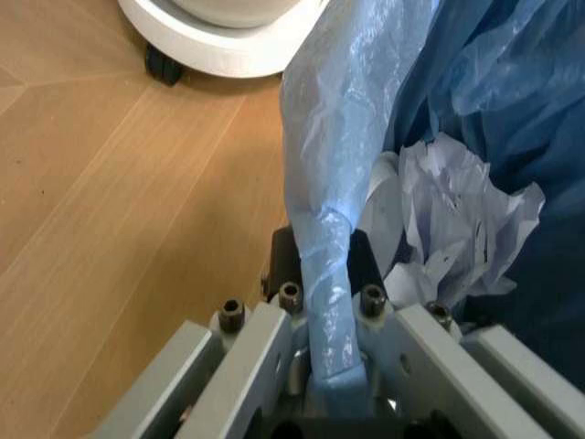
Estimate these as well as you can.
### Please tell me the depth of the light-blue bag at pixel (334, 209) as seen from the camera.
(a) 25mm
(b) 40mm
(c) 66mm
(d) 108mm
d

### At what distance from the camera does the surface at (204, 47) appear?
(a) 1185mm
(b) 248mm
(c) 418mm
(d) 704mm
c

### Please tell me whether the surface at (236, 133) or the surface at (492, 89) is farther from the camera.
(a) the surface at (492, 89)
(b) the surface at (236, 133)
b

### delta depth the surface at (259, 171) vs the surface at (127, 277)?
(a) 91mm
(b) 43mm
a

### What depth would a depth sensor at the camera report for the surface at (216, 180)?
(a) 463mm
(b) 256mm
a

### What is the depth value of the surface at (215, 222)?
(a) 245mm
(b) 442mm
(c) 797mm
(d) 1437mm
b

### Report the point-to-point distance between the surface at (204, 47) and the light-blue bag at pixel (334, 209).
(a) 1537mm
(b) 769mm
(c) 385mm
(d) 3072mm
c

